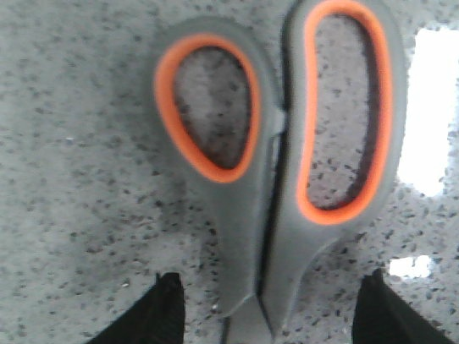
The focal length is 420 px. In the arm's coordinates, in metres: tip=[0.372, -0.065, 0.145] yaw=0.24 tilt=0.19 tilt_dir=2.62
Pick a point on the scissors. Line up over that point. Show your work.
Scissors: pixel (269, 241)
Going straight down, the gripper lands at: (276, 276)
Gap right in the image ≈ -0.003 m
Gap up in the image ≈ 0.011 m
Image right, in the arm's axes = (cos(yaw), sin(yaw)) = (cos(0.24), sin(0.24)) = (0.971, 0.238)
Image up, in the arm's axes = (-sin(yaw), cos(yaw)) = (-0.238, 0.971)
Move = gap right × image right + gap up × image up = -0.003 × (0.971, 0.238) + 0.011 × (-0.238, 0.971) = (-0.006, 0.010) m
New position = tip + move = (0.372, -0.065) + (-0.006, 0.010) = (0.366, -0.055) m
Length of the move = √((-0.006)² + 0.010²) = 0.012 m
Lined up already (within 0.02 m)? 0.012 < 0.02, so yes
